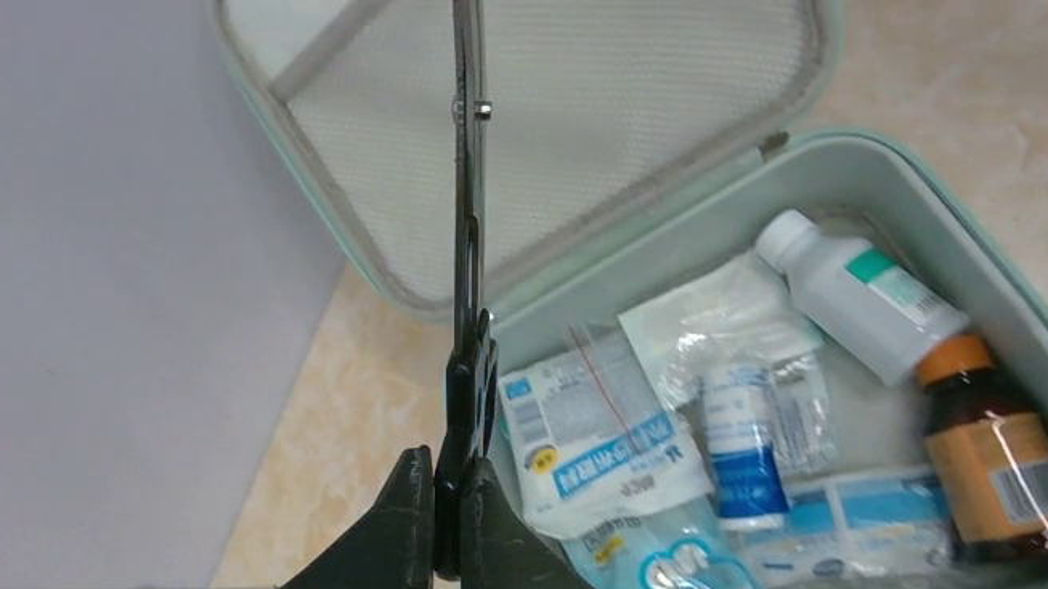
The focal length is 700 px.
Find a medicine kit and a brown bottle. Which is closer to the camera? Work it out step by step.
Medicine kit: pixel (649, 161), depth ≈ 35.6 cm
Brown bottle: pixel (1008, 490), depth ≈ 28.7 cm
Comparison: 28.7 < 35.6
Closer to the camera: brown bottle
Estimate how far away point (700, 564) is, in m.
0.359
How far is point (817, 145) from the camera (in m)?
0.324
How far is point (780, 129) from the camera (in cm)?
32.8
